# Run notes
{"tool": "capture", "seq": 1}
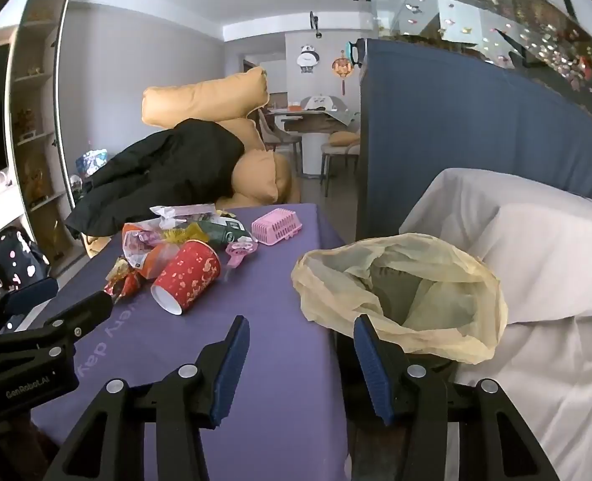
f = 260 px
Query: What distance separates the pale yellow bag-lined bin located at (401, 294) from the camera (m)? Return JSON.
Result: {"result_m": 0.396}
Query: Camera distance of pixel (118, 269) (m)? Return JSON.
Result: {"result_m": 0.323}
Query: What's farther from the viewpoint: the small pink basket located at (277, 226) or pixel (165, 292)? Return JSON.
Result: {"result": "small pink basket located at (277, 226)"}
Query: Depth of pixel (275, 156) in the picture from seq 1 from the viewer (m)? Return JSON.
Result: {"result_m": 0.710}
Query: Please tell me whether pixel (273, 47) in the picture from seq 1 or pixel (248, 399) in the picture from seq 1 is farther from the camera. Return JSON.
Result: {"result": "pixel (273, 47) in the picture from seq 1"}
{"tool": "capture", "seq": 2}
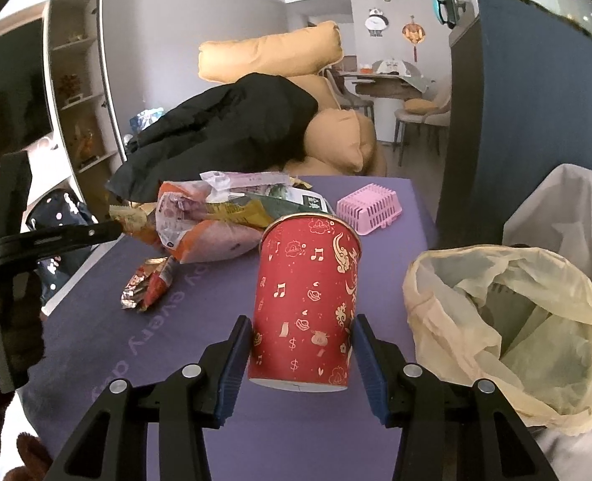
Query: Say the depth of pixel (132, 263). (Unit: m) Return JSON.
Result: {"result_m": 0.345}
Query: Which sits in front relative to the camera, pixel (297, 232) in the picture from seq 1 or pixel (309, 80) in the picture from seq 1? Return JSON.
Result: {"result": "pixel (297, 232) in the picture from seq 1"}
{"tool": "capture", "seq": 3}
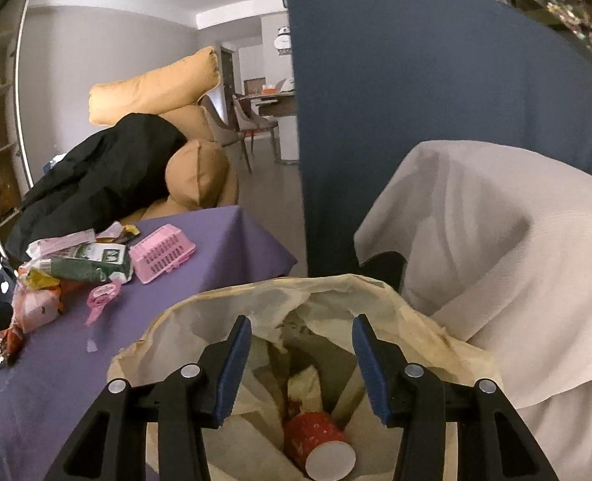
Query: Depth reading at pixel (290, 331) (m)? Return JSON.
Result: {"result_m": 0.233}
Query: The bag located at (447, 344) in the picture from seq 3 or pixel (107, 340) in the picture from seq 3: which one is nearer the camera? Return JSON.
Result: {"result": "bag located at (447, 344) in the picture from seq 3"}
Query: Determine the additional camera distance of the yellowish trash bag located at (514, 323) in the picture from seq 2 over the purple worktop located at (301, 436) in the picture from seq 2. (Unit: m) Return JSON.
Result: {"result_m": 0.102}
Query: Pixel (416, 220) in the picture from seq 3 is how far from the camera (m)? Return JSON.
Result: {"result_m": 0.313}
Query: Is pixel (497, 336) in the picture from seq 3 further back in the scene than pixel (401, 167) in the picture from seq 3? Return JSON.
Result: {"result": false}
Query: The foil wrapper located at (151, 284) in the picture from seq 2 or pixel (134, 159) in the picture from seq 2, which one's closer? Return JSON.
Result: {"result": "foil wrapper located at (151, 284) in the picture from seq 2"}
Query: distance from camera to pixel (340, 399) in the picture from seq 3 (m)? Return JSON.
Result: {"result_m": 0.227}
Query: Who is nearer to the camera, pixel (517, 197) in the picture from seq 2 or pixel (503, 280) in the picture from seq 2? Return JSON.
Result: {"result": "pixel (503, 280) in the picture from seq 2"}
